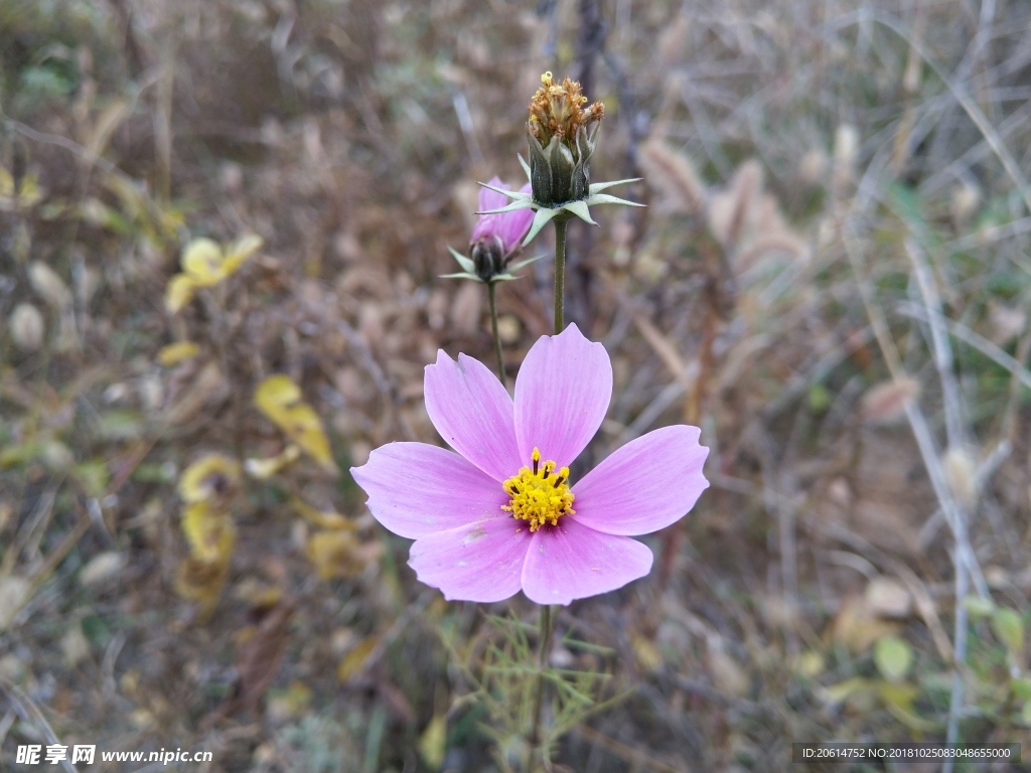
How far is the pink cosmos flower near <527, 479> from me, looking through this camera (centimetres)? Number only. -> 17.0
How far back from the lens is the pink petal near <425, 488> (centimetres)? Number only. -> 16.4
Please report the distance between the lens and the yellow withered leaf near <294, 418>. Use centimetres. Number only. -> 24.3
